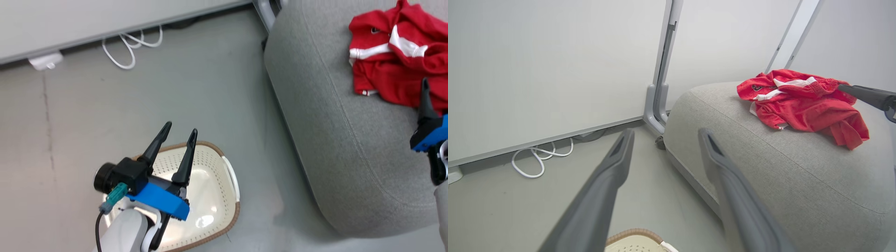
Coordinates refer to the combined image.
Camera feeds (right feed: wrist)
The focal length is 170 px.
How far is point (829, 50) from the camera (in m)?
1.10
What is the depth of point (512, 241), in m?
0.39
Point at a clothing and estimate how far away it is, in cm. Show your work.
Pixel: (801, 108)
Opposite edges: (798, 129), (813, 75)
Apparent span = sqrt((813 - 798)^2 + (129 - 75)^2) = 56 px
Physical span ≈ 12.2 cm
Distance from the camera = focal length * physical span / apparent span = 170 * 12.2 / 56 = 37.0 cm
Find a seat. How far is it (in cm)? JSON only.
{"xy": [798, 181], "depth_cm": 31.5}
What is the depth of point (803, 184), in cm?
30.9
